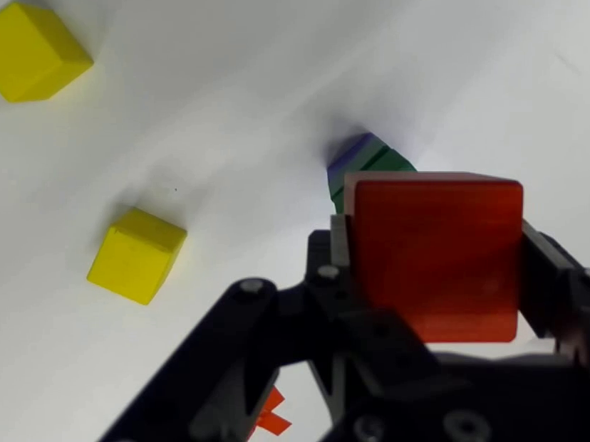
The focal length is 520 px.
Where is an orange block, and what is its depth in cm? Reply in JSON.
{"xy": [439, 258], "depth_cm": 15.3}
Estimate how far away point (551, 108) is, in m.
0.417
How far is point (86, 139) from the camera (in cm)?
40.2
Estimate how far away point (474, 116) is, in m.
0.414
